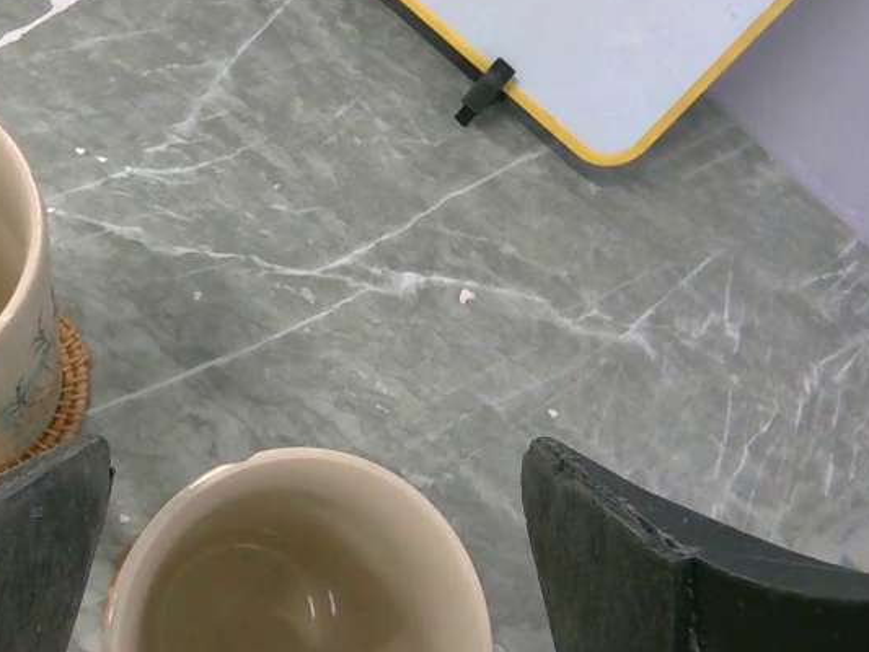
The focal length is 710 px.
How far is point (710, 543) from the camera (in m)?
0.086
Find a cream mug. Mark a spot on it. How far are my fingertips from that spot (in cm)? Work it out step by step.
Where the fingertips would meet: at (314, 454), depth ≈ 14.9 cm
Cream mug: at (297, 636), depth ≈ 28.9 cm
Forward = object depth − fingertip depth = 28.9 − 14.9 = 14.0 cm
Right of the fingertips ≈ -1.3 cm
Down from the fingertips ≈ 9.2 cm
Straight-line distance = √(forward² + right² + down²) = √(14.0² + (-1.3)² + 9.2²) = 16.8 cm
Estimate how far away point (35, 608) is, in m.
0.115
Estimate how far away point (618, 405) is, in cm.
38.5
